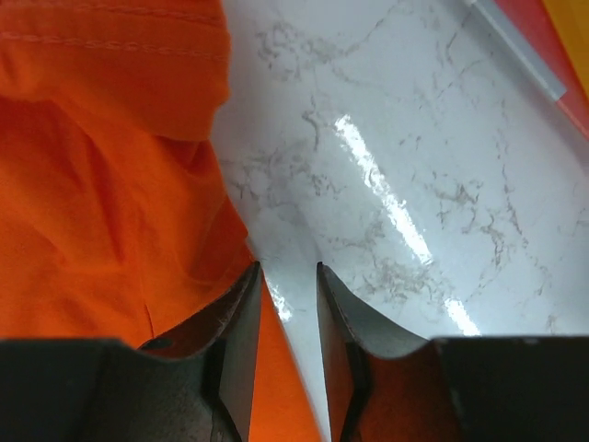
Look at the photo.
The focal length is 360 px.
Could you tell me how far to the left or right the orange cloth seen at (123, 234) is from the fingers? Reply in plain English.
63 mm to the left, more or less.

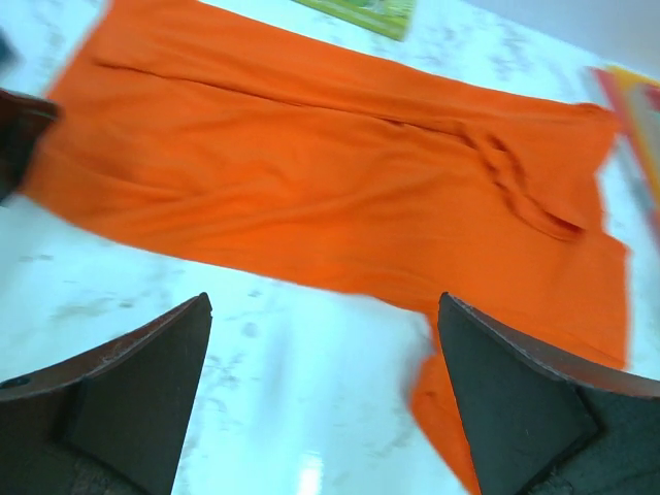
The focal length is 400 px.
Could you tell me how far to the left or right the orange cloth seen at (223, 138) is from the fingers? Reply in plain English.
95 mm to the left, more or less.

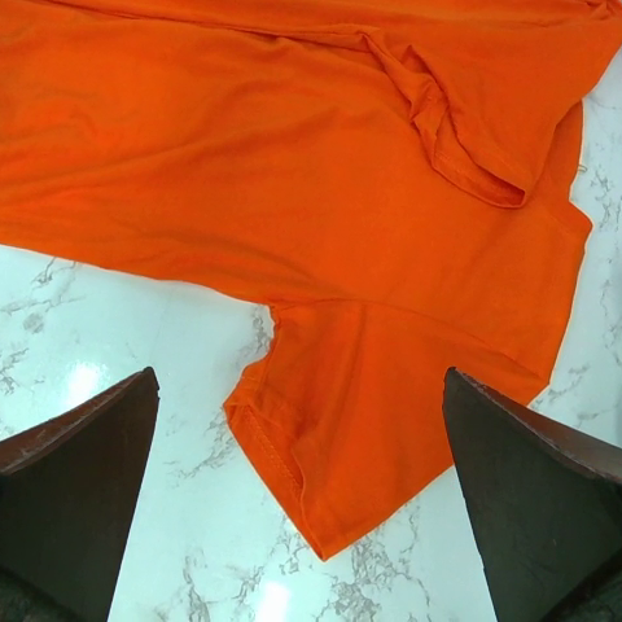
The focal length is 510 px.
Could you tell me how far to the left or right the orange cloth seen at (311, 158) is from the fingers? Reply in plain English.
9 mm to the right, more or less.

